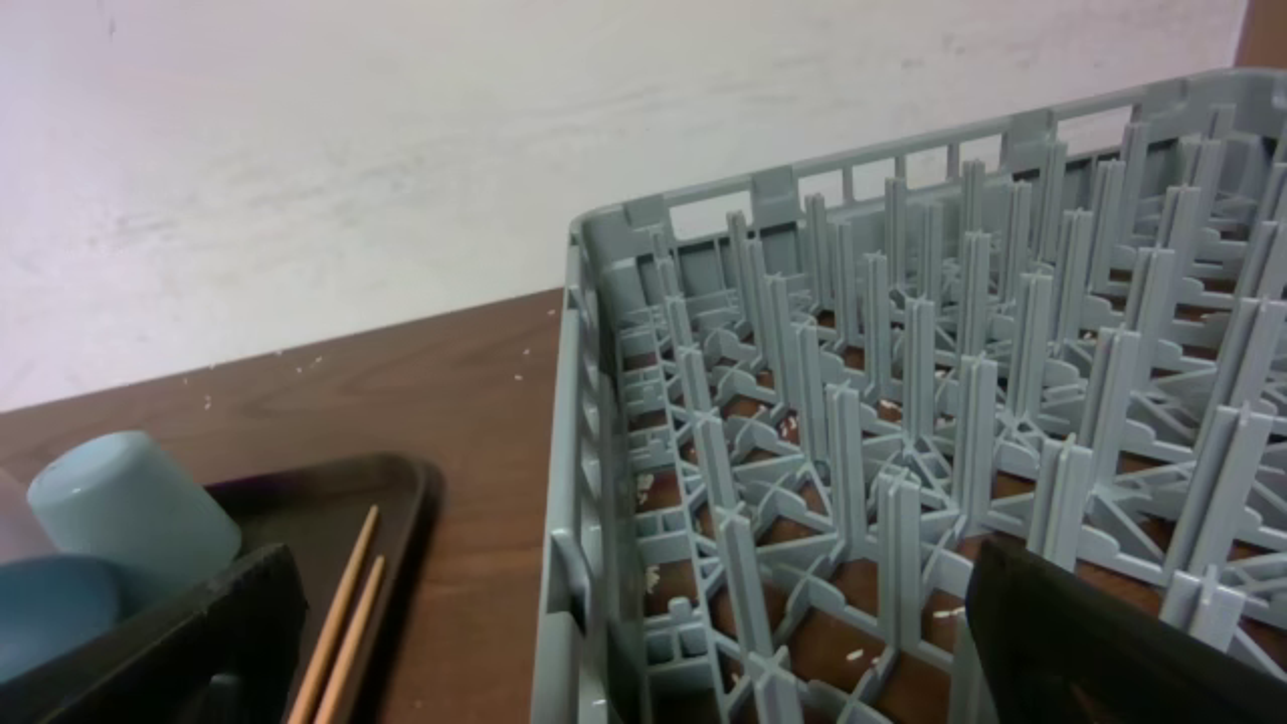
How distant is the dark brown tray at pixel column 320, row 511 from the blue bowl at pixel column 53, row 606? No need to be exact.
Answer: 126 mm
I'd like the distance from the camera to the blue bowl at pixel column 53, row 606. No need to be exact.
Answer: 320 mm
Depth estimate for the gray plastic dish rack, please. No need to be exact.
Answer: 366 mm
